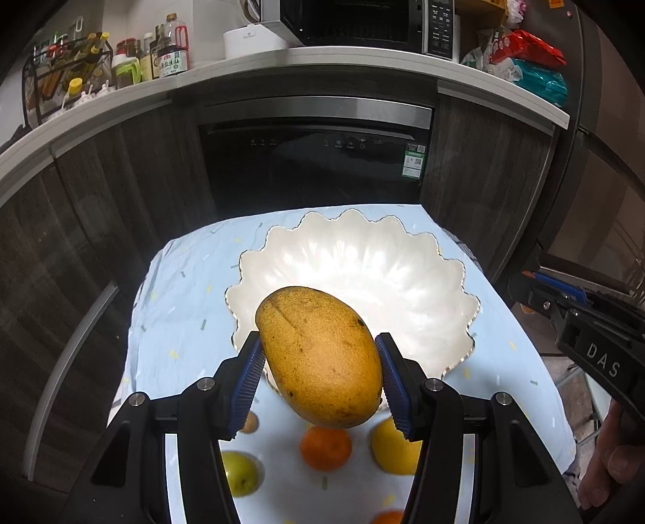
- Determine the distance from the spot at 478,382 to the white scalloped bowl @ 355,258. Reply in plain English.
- Roughly 0.244 m.
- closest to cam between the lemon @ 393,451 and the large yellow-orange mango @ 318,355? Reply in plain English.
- Going with the large yellow-orange mango.
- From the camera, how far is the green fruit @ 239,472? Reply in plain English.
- Its depth is about 0.149 m.
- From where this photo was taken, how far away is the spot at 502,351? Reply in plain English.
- That's 0.254 m.
